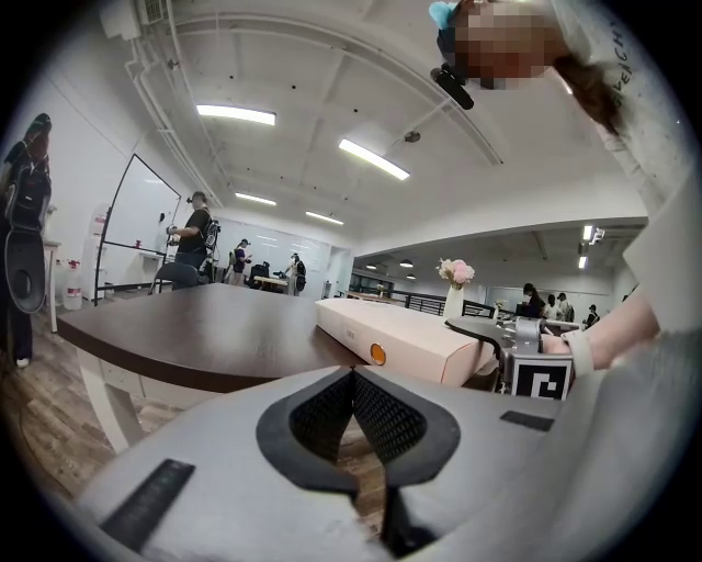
Please determine how far apart the point at (355, 158) and the folder at pixel (406, 340) are. (in cm) Leave out the unit.
=> 418
what depth is the point at (365, 201) at
(in cm) Leave out the unit.
=> 508
Distance, the point at (490, 170) to the point at (465, 215), in cm? Leave out the unit.
=> 99
Ranking the point at (381, 263) and the point at (224, 370) by distance from the camera, which comes out farther?
=> point at (381, 263)
How far does the camera sit from the folder at pixel (406, 340), in cm? Leave out the unit.
=> 16
Check which of the point at (330, 346) and the point at (490, 170) is farther from the camera.
=> point at (490, 170)
